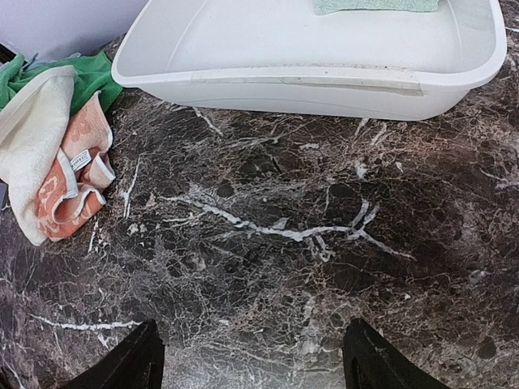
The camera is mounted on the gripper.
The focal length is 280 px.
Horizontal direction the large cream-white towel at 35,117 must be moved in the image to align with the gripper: right.
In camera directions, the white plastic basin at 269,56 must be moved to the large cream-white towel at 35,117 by 30 centimeters to the left, 5 centimeters down and 1 centimeter forward.
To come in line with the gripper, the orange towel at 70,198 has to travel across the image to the right.
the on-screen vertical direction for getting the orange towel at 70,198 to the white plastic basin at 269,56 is up
